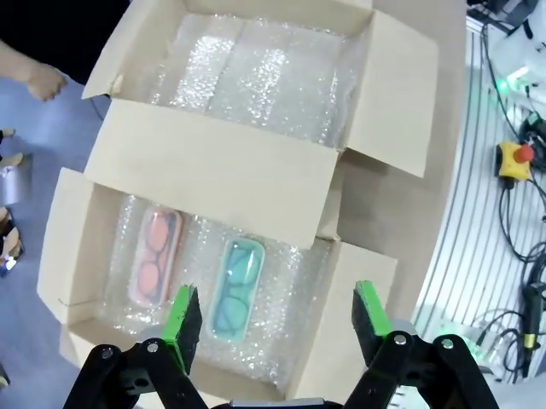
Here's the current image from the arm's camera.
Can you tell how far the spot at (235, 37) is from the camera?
~504 millimeters
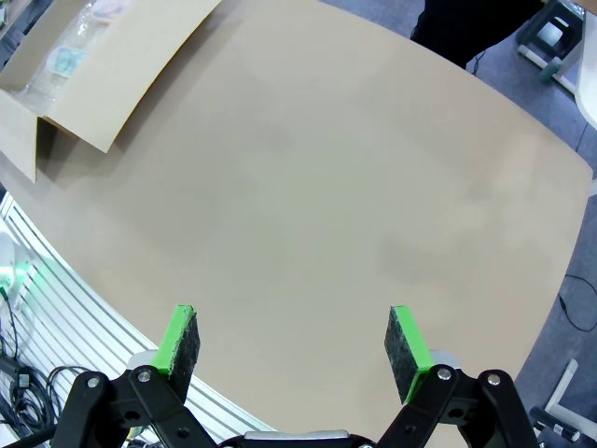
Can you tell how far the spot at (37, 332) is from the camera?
~580 millimeters
